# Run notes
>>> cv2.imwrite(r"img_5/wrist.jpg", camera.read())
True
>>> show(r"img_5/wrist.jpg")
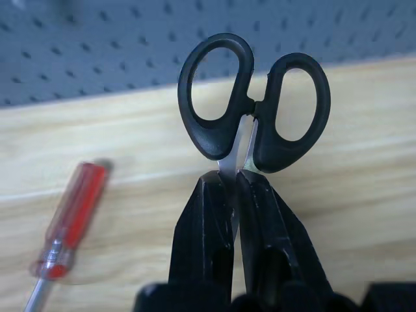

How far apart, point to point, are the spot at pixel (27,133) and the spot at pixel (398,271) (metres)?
0.310
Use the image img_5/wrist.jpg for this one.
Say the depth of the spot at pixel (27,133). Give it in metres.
0.230
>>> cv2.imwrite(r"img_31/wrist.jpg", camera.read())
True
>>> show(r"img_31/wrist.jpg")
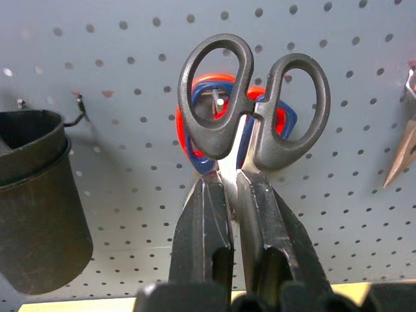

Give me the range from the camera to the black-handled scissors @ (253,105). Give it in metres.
0.101
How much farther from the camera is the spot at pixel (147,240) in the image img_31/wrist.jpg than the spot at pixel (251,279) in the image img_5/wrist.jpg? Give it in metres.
0.222
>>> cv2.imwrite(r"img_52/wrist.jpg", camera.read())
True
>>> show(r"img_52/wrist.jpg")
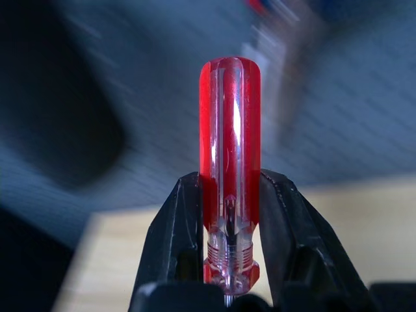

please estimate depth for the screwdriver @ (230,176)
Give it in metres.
0.096
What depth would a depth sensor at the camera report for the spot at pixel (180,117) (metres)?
0.223
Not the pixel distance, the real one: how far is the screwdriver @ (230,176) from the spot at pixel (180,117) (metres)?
0.138
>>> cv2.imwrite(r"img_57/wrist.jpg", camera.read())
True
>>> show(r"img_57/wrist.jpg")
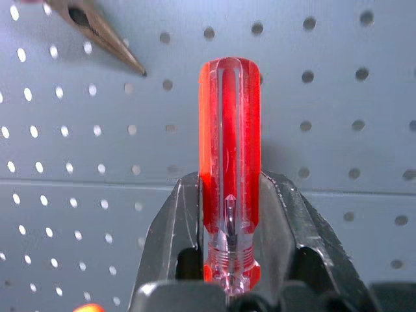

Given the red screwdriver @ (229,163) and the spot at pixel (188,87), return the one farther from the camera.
spot at pixel (188,87)
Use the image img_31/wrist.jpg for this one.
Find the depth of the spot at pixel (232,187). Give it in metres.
0.099
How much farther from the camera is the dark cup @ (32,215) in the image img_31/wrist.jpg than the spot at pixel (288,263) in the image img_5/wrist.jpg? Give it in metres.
0.092
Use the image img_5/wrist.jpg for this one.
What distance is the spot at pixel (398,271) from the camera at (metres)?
0.168
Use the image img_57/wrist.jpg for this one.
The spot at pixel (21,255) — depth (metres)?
0.186
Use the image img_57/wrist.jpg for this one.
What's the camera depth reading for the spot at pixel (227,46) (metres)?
0.129
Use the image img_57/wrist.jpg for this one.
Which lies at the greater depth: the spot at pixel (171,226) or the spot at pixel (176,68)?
spot at pixel (176,68)
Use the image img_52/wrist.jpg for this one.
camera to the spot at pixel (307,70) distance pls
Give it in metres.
0.181
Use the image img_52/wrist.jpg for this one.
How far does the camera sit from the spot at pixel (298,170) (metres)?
0.261
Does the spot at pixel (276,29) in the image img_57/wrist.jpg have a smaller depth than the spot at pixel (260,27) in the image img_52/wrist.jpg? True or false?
True
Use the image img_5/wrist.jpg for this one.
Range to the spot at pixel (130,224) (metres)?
0.188
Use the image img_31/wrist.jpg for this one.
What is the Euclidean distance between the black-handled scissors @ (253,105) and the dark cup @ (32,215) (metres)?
0.145
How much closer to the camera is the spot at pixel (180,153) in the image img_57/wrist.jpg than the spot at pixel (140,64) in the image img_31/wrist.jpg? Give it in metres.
0.046
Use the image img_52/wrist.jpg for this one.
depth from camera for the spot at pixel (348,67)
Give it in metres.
0.178
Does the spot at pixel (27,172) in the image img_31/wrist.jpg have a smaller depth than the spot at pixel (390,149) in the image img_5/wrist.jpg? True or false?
True
